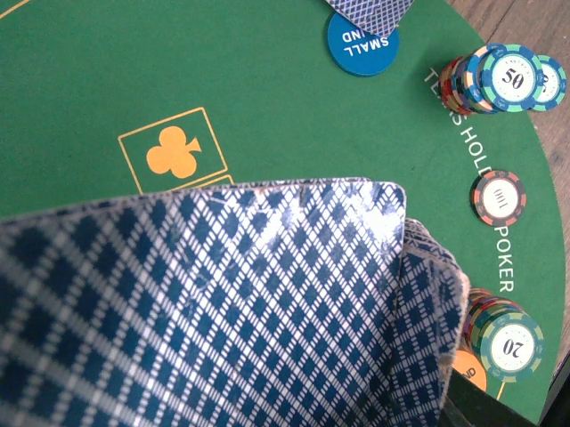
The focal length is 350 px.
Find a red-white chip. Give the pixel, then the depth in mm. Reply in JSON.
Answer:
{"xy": [499, 195], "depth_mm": 241}

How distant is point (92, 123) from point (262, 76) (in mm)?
109

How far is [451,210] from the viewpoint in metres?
0.240

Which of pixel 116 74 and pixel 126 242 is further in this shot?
pixel 116 74

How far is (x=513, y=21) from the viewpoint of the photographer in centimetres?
24.8

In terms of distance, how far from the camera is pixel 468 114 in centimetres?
23.3

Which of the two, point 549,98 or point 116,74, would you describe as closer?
point 116,74

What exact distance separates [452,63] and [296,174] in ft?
0.415

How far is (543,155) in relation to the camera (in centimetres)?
24.9

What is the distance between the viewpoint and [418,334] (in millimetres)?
54

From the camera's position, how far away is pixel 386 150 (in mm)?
234

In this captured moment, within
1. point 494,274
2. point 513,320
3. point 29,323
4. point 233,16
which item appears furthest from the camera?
point 494,274

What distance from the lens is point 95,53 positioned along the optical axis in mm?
212

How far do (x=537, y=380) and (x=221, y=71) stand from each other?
0.308 metres

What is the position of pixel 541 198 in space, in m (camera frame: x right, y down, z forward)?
(0.182, -0.013, 0.249)

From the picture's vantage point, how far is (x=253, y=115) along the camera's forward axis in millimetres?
223

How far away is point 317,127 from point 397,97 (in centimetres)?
6.0

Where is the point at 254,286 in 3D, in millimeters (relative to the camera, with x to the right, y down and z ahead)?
(-5, 9, 46)
